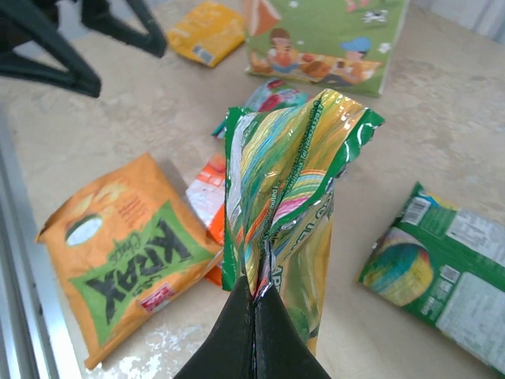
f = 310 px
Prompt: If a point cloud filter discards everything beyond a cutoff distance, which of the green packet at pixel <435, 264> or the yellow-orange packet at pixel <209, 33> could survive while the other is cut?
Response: The green packet

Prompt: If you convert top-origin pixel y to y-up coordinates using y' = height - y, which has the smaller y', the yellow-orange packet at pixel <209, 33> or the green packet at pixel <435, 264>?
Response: The green packet

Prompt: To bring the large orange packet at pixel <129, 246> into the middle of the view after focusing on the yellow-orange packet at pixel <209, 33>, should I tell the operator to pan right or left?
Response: Left

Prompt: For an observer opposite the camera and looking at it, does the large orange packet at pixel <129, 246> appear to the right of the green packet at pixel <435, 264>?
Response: Yes

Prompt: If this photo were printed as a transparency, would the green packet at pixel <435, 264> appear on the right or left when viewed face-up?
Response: Right

